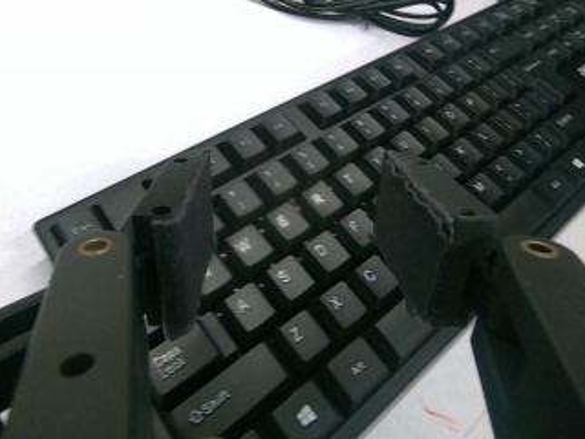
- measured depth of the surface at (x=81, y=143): 0.182 meters
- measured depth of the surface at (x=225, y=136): 0.177 meters
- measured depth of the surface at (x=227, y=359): 0.131 meters
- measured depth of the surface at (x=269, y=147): 0.180 meters
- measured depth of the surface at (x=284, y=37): 0.254 meters
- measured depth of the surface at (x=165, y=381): 0.121 meters
